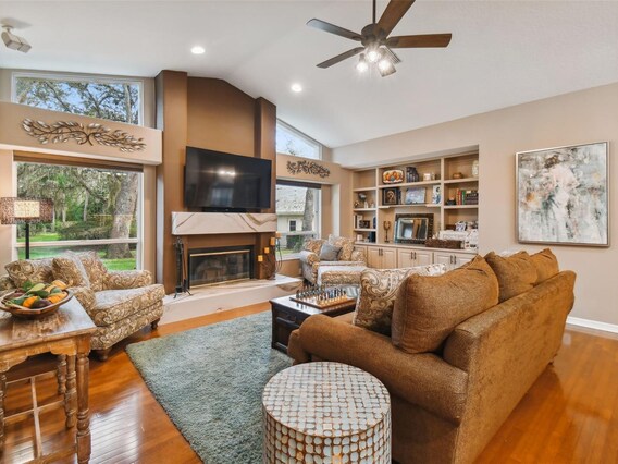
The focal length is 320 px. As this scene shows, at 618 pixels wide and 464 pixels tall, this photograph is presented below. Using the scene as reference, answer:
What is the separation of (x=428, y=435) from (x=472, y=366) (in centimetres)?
41

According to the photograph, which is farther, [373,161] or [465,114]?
[373,161]

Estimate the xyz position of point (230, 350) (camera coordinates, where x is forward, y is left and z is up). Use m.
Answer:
(3.14, 0.77, -1.16)

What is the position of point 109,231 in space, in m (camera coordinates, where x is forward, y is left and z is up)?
(4.35, 2.70, 0.01)

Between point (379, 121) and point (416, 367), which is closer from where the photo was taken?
point (416, 367)

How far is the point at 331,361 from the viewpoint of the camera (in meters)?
1.88

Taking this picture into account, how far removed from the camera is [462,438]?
1.44m

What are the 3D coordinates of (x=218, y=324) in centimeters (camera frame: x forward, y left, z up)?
(391, 111, -112)

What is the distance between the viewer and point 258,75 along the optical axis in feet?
15.6

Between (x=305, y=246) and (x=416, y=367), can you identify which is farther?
(x=305, y=246)

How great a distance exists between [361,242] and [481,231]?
2.27m

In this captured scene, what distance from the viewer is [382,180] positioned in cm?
640

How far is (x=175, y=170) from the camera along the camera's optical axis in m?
4.47

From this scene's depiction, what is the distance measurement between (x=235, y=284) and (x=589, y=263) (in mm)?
4737

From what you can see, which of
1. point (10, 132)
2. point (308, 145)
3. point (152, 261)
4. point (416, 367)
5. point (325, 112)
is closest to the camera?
point (416, 367)

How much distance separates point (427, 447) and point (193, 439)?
132 cm

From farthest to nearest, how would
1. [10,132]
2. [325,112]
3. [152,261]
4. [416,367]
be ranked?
[325,112]
[152,261]
[10,132]
[416,367]

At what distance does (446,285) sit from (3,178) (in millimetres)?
4582

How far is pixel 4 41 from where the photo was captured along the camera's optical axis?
2.99 meters

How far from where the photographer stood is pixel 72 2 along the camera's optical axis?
2.76 metres

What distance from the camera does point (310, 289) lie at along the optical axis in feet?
11.2

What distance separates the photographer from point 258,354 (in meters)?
3.03

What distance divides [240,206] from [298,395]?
396 cm
